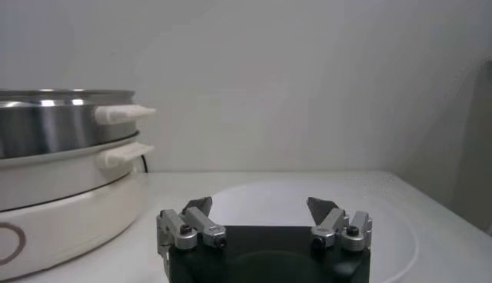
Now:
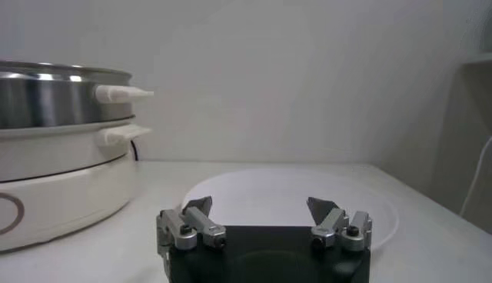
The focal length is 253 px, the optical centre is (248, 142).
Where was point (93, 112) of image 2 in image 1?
[93, 135]
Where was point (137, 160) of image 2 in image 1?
[146, 172]
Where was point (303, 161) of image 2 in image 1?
[315, 170]
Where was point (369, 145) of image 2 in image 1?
[385, 152]
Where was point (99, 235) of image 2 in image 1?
[103, 259]
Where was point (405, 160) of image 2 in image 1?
[425, 166]
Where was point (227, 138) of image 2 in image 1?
[237, 148]
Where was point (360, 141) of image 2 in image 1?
[376, 147]
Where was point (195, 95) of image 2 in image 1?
[203, 105]
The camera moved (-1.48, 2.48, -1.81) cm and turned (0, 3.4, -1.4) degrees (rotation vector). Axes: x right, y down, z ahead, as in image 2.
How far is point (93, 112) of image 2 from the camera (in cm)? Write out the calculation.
Same point in image 1: (93, 135)
Lens distortion: small
Without the rotation = (93, 135) rotated by (0, -3.4, 1.4) degrees = (72, 131)
Parallax in x = 72 - 93 = -21 px
Pixels from centre = 72 - 248 = -176 px
Depth = (focal length * move right - pixels from centre * move ahead) / parallax = (253 * (-1.48) - (-176) * (-1.81)) / (-21) = (-374.44 - 318.56) / (-21) = -693 / (-21) = 33.0 cm
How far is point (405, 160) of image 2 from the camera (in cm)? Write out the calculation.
Same point in image 1: (425, 166)
Lens distortion: small
Without the rotation = (425, 166) rotated by (0, -3.4, 1.4) degrees = (403, 169)
Parallax in y = 169 - 160 = 9 px, too small to triangulate
Estimated depth ~ 71.5 cm
